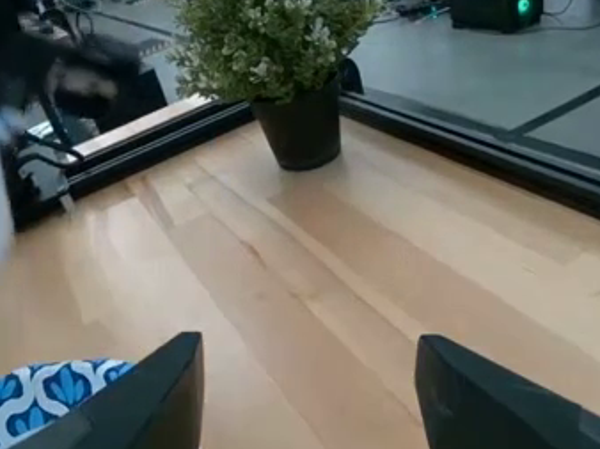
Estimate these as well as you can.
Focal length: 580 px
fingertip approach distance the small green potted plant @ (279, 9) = 388 millimetres
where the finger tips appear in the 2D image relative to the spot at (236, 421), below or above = above
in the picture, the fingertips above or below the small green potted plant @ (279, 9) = below
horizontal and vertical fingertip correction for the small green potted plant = left 0 millimetres, up 88 millimetres
